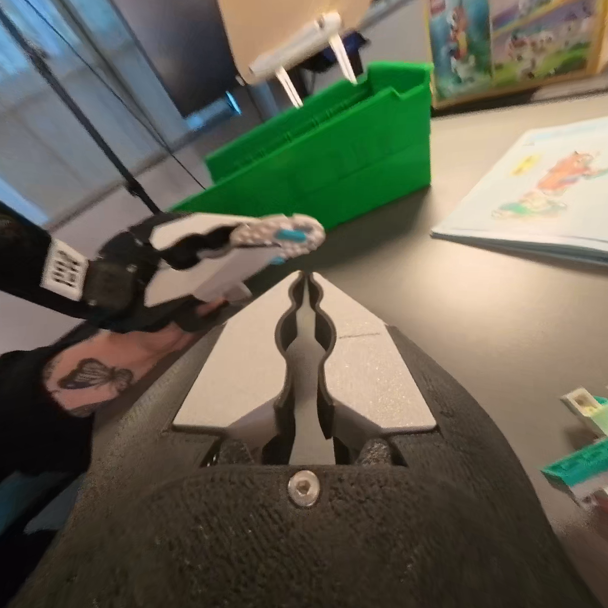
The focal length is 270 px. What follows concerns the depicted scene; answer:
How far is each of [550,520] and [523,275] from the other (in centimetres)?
13.1

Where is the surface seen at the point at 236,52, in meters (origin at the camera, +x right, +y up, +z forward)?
(-0.133, 0.500, 0.535)

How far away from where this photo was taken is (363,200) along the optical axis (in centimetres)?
29.7

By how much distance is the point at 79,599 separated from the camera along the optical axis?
0.131 ft

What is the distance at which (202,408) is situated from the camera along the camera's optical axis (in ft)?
0.228

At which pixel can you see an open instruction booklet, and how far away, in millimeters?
(545, 198), 198 millimeters

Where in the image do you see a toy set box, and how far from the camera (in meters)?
[510,25], 0.313 meters

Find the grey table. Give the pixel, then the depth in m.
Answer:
(475, 325), 0.165 m

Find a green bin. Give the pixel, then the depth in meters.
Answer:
(334, 170), 0.269 meters

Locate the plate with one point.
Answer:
[293,235]

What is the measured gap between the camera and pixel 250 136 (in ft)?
1.364

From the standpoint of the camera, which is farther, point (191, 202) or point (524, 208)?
point (191, 202)

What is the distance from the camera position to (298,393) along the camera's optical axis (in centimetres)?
18.8

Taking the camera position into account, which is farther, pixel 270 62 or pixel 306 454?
pixel 270 62

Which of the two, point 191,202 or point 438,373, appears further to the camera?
point 191,202

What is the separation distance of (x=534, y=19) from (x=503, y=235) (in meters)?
0.311

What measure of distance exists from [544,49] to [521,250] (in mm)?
312

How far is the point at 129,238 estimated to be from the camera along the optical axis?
0.214 m

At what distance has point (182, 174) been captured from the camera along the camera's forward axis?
2.491m

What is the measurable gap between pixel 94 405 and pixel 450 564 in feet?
1.077

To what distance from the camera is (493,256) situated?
0.193 metres

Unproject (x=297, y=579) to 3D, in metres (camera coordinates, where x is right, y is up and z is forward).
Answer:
(-0.001, -0.040, 0.041)
